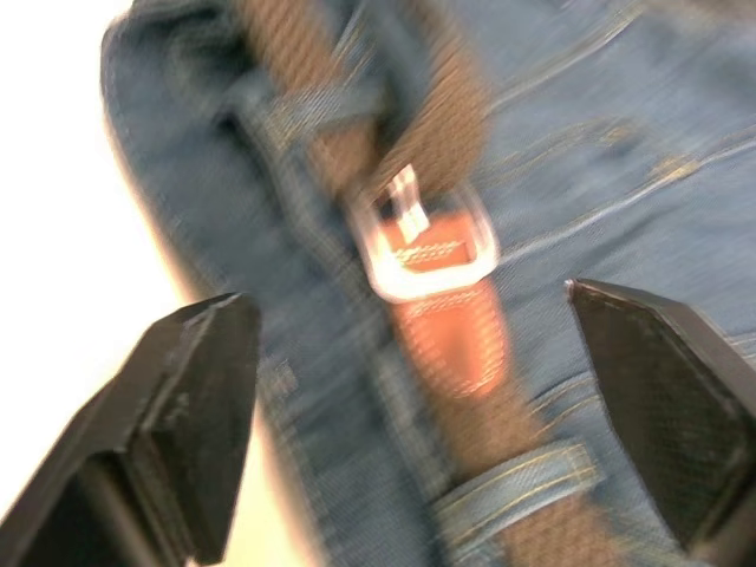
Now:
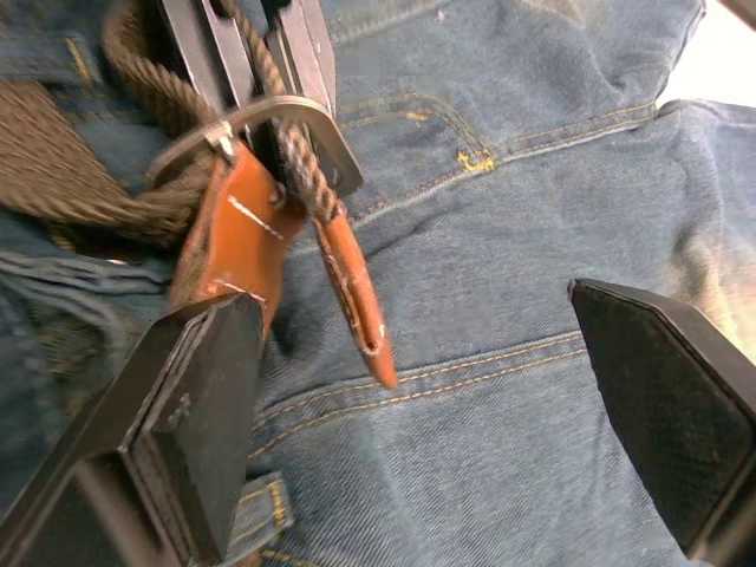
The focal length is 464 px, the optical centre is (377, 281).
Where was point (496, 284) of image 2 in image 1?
[726, 273]
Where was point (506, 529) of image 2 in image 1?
out of view
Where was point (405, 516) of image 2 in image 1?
hidden
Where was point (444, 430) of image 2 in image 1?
hidden
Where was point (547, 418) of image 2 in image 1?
out of view
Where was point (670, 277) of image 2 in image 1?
out of view
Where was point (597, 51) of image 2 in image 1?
out of view
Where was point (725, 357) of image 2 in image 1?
on the gripper
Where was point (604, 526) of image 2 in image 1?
out of view
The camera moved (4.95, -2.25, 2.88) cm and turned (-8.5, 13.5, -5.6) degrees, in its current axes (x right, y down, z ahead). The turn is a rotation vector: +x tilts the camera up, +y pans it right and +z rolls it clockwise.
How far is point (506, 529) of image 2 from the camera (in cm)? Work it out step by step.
In image 1: out of view, so can't triangulate
Depth ~ 15.8 cm
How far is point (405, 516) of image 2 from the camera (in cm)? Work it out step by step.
In image 1: hidden, so can't triangulate
Depth ~ 14.2 cm
